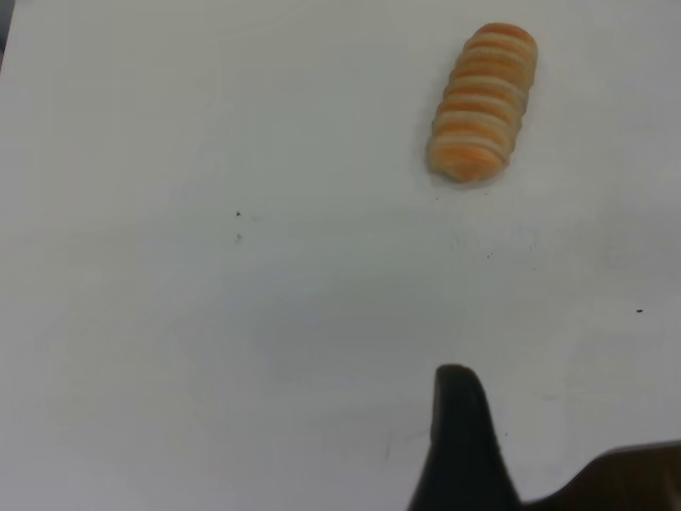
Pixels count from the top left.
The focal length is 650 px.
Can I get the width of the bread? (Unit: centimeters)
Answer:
Maybe 6.5 cm.
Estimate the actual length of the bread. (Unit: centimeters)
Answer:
around 14.1 cm
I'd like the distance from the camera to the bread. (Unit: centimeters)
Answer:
The depth is 49.3 cm.
